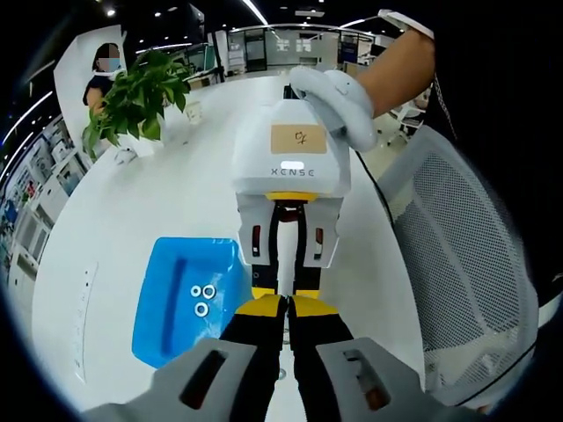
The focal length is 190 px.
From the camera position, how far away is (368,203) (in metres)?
0.30

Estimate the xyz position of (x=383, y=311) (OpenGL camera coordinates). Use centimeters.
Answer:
(12.6, -12.7, -18.8)

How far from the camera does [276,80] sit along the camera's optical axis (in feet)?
3.60

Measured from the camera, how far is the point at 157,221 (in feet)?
0.97

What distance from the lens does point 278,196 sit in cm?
9.2

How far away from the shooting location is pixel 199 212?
1.006 ft

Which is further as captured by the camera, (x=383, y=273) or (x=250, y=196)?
(x=383, y=273)

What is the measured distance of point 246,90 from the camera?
2.958ft

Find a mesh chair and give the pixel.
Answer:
[466,255]

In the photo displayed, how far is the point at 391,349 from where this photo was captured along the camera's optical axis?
0.501 ft

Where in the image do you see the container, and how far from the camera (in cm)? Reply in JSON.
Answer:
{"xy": [171, 303], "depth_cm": 19.7}

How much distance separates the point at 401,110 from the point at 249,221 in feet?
6.66

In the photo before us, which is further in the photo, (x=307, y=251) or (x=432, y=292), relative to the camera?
(x=432, y=292)

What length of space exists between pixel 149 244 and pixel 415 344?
44.1 centimetres

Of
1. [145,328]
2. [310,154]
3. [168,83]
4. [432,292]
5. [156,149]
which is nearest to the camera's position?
[310,154]

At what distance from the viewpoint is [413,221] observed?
0.28 metres

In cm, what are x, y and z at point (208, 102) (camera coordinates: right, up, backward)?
(-40.7, 58.6, -80.6)

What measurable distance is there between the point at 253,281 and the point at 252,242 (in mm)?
36

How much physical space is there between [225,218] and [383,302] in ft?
0.88
